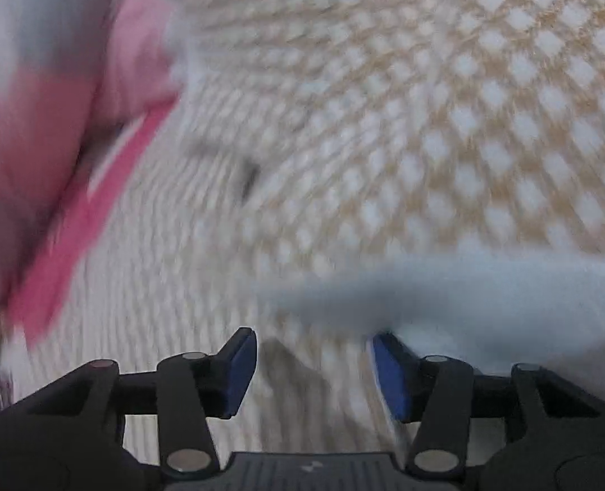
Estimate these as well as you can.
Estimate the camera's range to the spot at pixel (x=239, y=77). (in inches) 7.8 in.
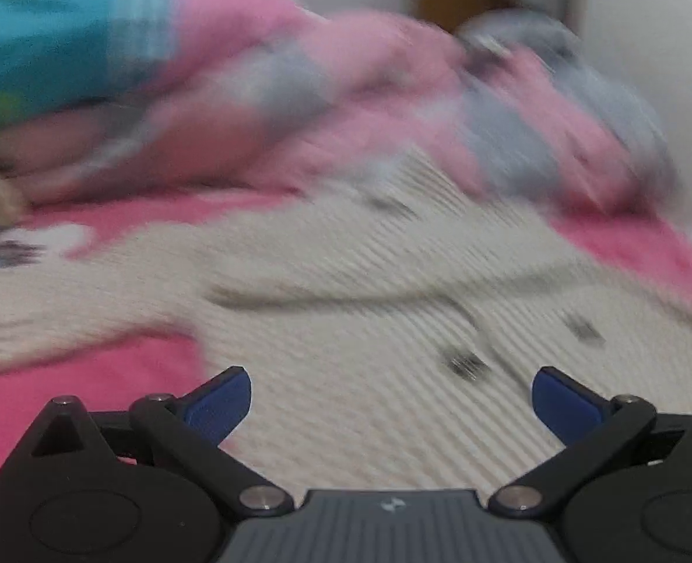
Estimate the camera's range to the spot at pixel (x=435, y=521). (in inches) 2.2 in.
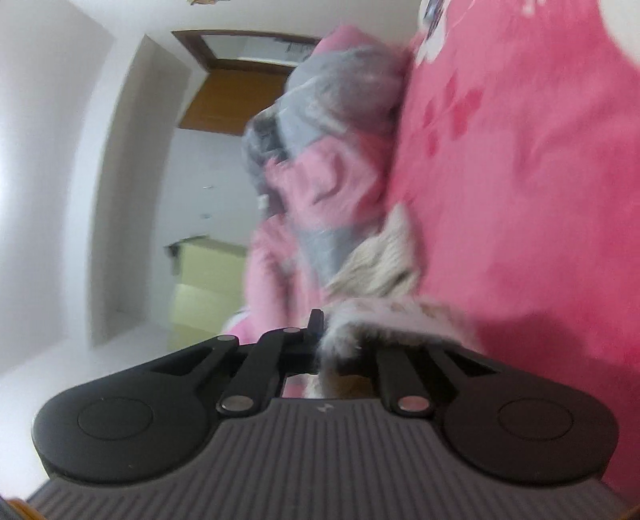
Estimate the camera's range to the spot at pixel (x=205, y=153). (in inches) 98.3 in.
